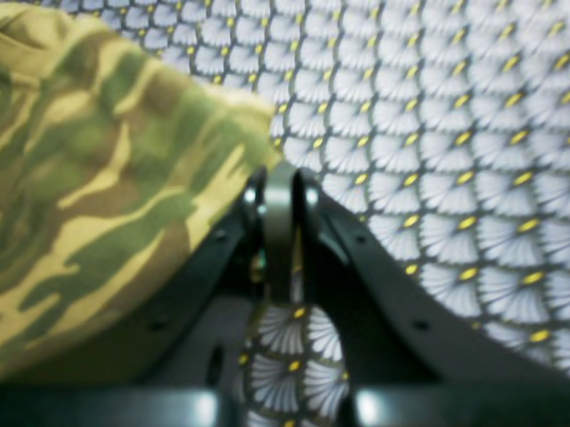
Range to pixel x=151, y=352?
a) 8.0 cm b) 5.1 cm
b
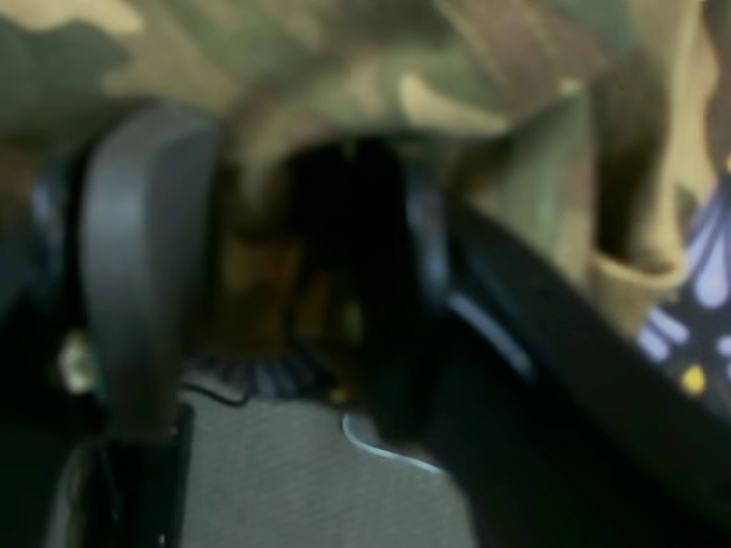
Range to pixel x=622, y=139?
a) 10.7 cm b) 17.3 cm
a
